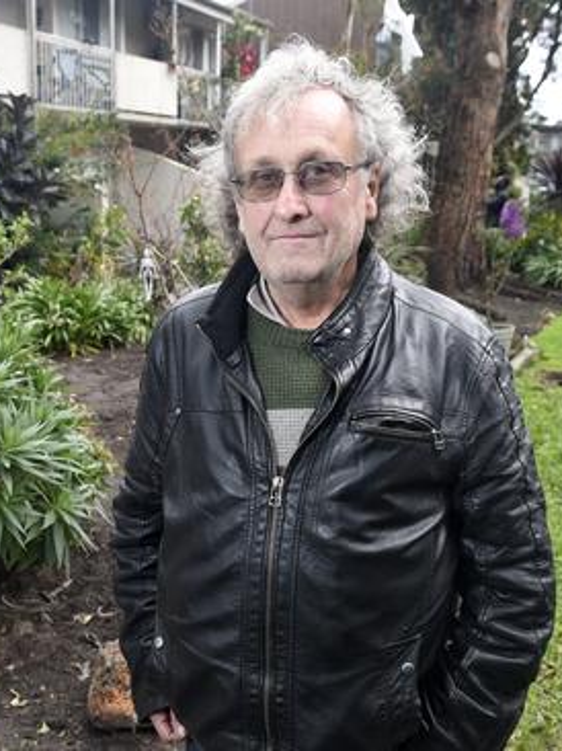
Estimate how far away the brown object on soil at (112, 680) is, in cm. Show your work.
Opposite edges: (106, 641), (122, 730)
Actual size ≈ 32.8 cm
Size in the image = √((122 - 106)² + (730 - 641)²) = 90 px
Focal length ≈ 910 px
Distance from the camera = focal length × actual size / size in the image = 910 × 32.8 / 90 = 331.6 cm
